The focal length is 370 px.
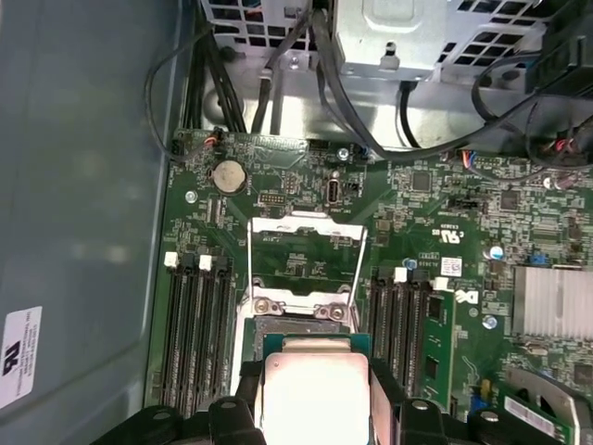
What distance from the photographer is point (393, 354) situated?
224mm

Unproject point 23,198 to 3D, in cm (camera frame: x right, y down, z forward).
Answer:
(-8.5, -0.9, 11.4)

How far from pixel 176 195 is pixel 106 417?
129 mm

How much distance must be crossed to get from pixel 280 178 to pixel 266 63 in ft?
0.29

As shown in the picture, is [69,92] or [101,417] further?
[101,417]

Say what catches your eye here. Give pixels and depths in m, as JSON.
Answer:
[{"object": "finned heat sink", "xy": [556, 302], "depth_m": 0.221}, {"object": "cpu cover", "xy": [306, 223], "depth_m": 0.232}, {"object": "grey case wall", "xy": [83, 185], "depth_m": 0.147}]

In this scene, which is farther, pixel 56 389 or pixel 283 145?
pixel 283 145

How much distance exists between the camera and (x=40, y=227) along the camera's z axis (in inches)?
4.86

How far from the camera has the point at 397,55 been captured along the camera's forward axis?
15.8 cm

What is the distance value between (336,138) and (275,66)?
0.217 ft

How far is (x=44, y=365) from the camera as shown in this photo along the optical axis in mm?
132

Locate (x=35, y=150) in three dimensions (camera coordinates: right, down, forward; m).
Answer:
(-0.083, -0.024, 0.117)

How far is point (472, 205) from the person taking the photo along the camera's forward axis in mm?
227

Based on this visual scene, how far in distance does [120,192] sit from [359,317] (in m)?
0.15

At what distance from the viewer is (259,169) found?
0.775 feet

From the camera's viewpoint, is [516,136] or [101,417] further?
[516,136]

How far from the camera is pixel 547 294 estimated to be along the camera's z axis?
22.3 cm

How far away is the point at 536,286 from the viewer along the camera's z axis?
0.22 metres
